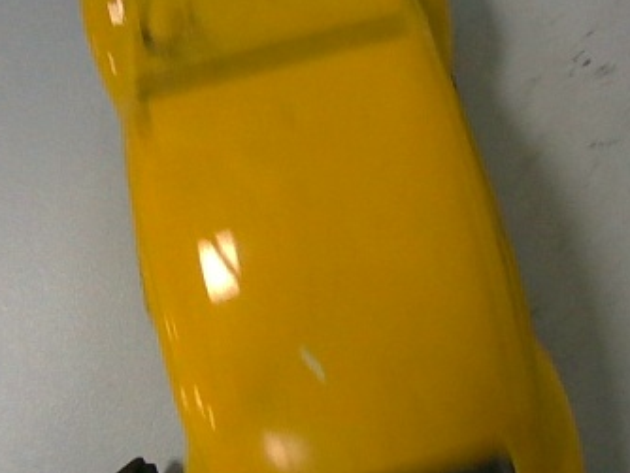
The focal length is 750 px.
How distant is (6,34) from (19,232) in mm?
32

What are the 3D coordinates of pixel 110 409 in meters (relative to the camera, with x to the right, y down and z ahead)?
(-0.029, 0.025, 0.107)

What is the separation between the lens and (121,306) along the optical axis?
111 millimetres

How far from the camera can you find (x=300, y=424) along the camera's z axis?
7.5cm

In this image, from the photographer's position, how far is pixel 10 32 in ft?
0.41

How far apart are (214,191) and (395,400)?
0.097ft

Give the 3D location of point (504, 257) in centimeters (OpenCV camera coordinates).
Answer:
(2.1, 0.2, 8.4)

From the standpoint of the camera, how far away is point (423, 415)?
7.4cm

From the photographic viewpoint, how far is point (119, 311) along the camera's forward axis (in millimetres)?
111

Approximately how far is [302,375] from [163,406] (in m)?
0.04

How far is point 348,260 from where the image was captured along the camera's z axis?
78mm

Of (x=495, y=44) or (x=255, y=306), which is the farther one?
(x=495, y=44)

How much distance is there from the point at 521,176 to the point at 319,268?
1.91 inches

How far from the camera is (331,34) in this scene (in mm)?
87

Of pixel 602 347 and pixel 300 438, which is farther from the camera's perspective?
pixel 602 347

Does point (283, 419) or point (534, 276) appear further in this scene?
point (534, 276)

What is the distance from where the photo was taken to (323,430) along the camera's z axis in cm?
7.5

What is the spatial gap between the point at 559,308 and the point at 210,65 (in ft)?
0.20

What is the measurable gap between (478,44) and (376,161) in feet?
0.16

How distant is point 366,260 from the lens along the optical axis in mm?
78

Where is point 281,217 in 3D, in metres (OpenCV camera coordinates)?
(-0.003, -0.002, 0.080)
